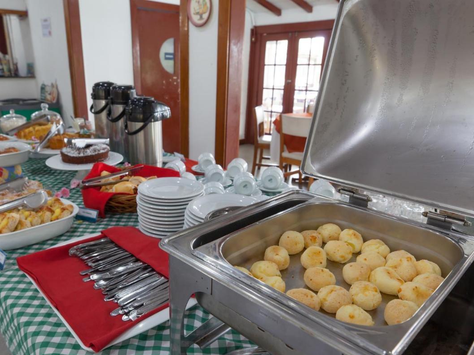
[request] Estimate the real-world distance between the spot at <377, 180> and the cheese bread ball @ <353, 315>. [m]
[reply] Around 0.318 meters.
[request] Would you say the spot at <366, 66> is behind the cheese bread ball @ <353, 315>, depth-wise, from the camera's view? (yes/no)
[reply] yes
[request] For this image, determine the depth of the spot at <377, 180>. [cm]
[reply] Around 82.0 centimeters.
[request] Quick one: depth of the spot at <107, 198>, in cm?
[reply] 119.9 centimeters, roughly.
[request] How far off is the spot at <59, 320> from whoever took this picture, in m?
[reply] Estimated at 0.791 meters.
